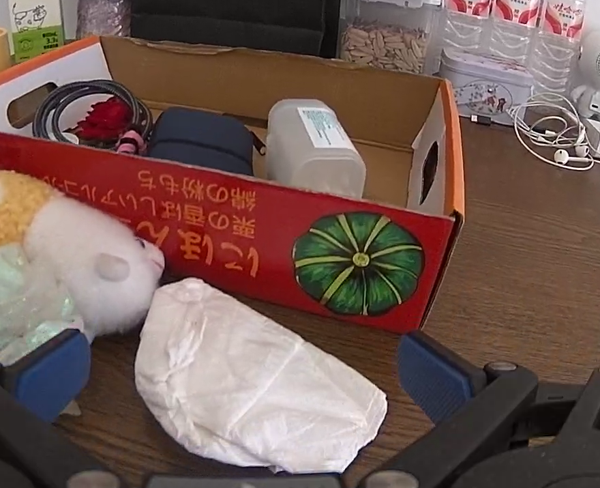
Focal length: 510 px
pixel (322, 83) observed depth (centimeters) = 41.0
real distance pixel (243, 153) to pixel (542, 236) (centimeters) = 22.1
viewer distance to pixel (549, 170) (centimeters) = 43.6
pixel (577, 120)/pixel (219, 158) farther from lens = pixel (577, 120)
